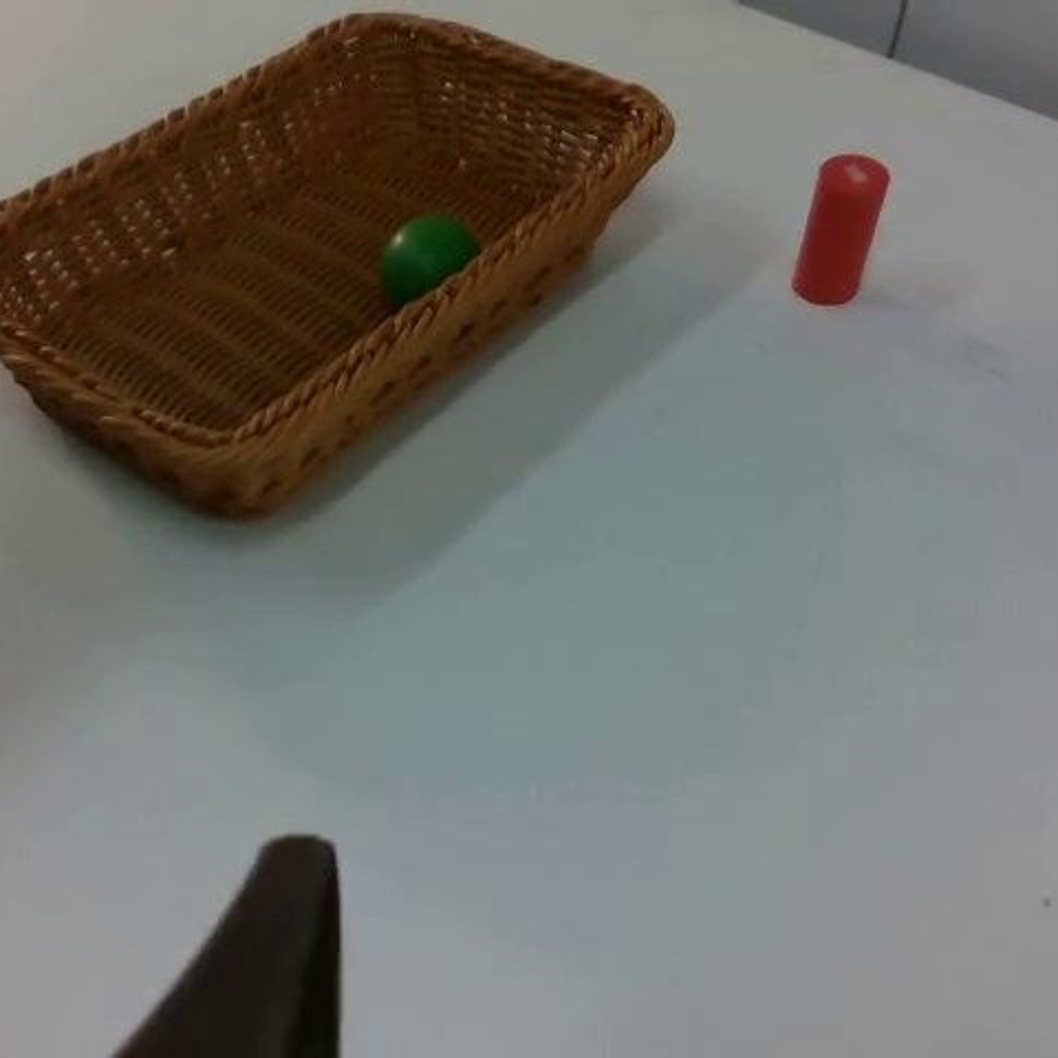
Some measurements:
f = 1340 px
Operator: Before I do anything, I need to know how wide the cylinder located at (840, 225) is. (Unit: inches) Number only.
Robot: 1.2
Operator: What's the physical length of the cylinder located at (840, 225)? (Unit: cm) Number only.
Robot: 6.7
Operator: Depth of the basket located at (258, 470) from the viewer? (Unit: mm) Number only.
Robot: 480
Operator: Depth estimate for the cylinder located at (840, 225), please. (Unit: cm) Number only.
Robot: 57.8
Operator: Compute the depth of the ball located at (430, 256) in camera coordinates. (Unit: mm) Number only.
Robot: 558
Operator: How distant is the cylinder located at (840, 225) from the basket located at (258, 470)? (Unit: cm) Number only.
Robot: 28.2
